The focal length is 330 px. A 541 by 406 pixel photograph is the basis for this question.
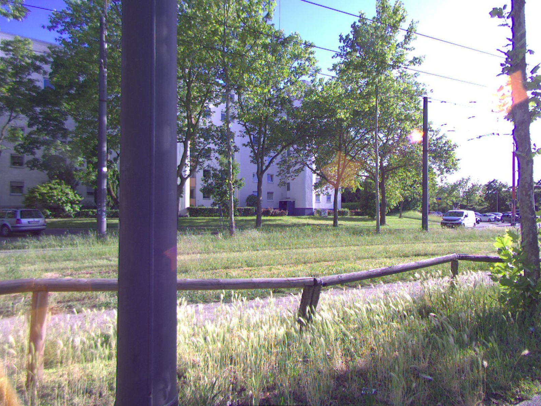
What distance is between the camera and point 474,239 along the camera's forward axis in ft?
52.3

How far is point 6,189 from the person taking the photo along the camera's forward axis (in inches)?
1384

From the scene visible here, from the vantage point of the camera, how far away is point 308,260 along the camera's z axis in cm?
859

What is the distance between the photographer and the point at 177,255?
899 centimetres

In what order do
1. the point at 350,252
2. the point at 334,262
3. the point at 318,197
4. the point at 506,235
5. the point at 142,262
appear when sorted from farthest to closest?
the point at 318,197
the point at 350,252
the point at 334,262
the point at 142,262
the point at 506,235

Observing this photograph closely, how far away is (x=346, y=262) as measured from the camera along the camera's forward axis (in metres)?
8.41

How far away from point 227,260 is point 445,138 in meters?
29.8

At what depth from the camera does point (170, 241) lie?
11.3 meters

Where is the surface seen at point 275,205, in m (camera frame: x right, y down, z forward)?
(0.87, 0.34, 53.64)

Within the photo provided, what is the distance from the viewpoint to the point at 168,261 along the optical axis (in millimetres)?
7920

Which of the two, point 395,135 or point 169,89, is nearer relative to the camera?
point 169,89

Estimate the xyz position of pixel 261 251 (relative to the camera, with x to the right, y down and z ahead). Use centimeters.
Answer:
(-29, 150, 1061)

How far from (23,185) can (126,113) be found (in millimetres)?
42442

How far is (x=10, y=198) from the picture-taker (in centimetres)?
3529

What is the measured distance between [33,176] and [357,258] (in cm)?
3927

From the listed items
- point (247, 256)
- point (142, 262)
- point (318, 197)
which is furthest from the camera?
point (318, 197)

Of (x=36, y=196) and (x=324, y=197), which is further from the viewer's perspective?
(x=324, y=197)

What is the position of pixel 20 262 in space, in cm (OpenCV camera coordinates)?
(-598, 136, 814)

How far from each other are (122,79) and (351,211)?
5667 centimetres

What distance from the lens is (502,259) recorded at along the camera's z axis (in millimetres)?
4345

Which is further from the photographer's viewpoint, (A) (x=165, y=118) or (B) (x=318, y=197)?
(B) (x=318, y=197)

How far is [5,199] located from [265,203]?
104ft

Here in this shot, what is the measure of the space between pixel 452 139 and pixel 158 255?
31.1 meters
